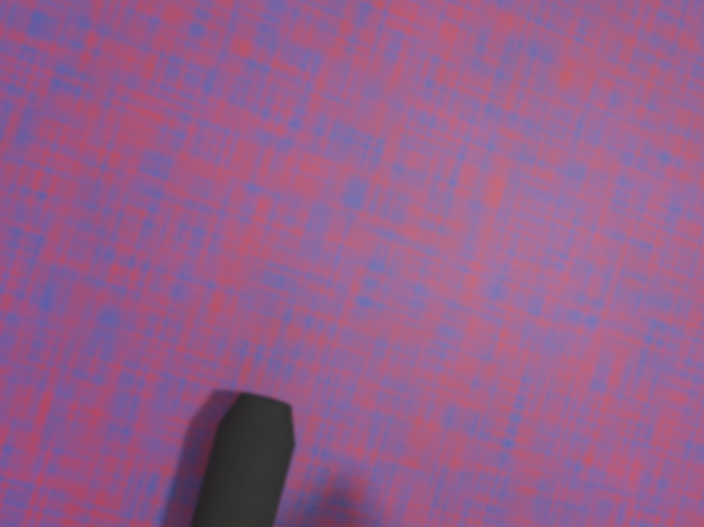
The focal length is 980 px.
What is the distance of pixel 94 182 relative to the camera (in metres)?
0.18

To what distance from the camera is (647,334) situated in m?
0.22

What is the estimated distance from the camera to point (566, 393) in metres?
0.21

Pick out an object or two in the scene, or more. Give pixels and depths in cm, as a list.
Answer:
- plug (237, 505): 17.6 cm

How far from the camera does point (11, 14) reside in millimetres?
178

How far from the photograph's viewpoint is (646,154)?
21.5 cm

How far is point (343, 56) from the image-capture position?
0.20m

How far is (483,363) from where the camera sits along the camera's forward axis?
20.5cm

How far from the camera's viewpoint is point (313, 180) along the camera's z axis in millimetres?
194
